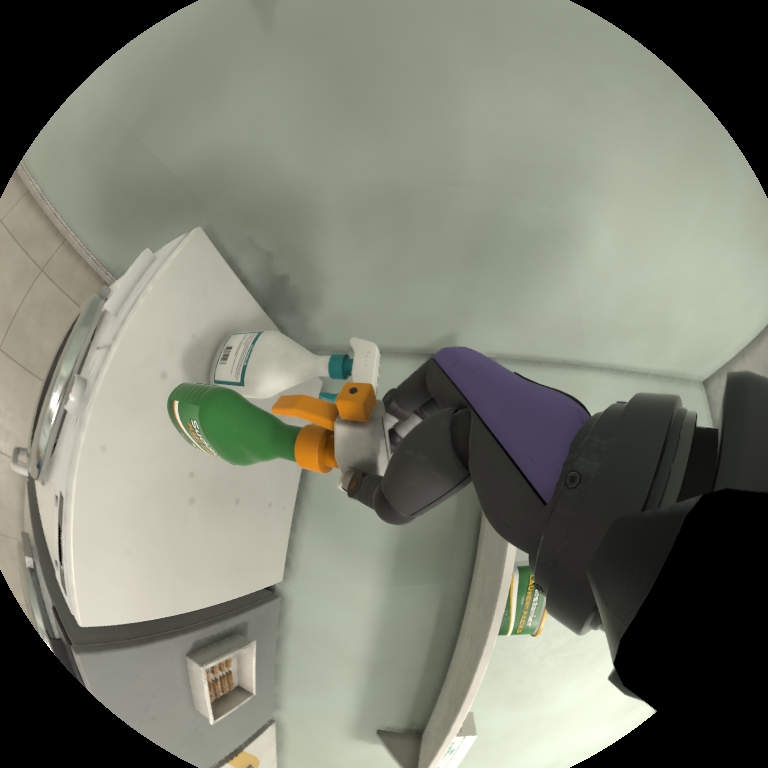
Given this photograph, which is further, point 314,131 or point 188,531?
point 188,531

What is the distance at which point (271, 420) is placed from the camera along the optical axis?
18.2cm

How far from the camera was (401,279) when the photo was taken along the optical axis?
516mm

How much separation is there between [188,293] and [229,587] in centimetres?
53.7

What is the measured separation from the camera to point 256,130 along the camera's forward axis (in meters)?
0.223

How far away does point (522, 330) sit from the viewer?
23.07 inches

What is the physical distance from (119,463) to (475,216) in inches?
24.66

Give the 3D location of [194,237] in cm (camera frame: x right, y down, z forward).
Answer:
(-28.1, -21.7, 26.4)

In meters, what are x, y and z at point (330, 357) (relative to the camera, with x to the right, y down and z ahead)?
(-0.067, -0.033, 0.315)

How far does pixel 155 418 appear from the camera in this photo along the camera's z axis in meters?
0.244

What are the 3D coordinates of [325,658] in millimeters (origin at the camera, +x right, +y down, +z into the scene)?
(-165, 773, 411)

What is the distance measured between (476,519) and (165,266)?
78.2 cm

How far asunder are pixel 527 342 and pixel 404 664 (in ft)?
3.116

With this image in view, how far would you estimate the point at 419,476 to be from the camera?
3.30 inches

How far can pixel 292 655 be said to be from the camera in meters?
0.417

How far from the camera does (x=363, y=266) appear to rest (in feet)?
1.630

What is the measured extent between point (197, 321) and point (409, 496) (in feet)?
1.269

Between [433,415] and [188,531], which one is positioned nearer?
[433,415]

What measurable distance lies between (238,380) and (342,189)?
1.131 ft

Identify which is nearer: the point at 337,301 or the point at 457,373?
the point at 457,373

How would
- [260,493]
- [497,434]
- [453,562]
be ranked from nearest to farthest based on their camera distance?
[497,434], [260,493], [453,562]

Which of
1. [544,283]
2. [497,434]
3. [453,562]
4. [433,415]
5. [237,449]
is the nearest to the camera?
[497,434]

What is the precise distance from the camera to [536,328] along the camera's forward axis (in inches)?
22.26
